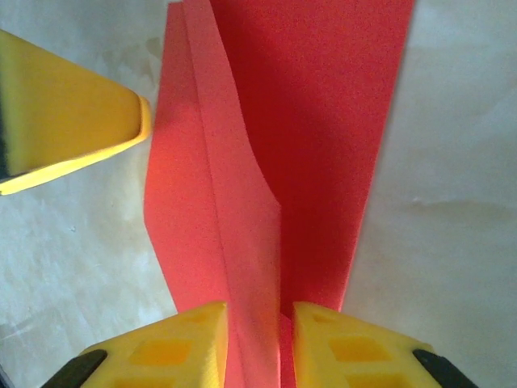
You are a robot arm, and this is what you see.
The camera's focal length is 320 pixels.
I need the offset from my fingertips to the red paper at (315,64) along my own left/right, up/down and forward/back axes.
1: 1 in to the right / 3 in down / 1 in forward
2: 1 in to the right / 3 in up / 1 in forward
2
